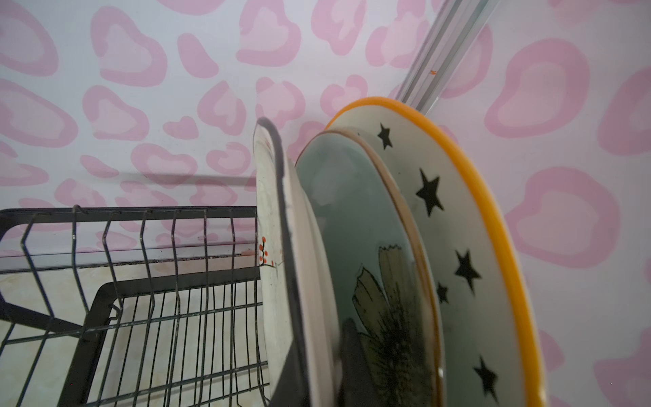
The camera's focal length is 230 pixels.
Input: How far away from the viewer does the starry orange-rimmed plate at x=457, y=229 sit (centimetres)?
Output: Around 7.7cm
Input: How far away from the viewer does pixel x=411, y=127 sit (centimetres)?
Output: Around 9.4cm
Input: How far away from the viewer does pixel x=337, y=59 sit (centimetres)?
Output: Around 24.8cm
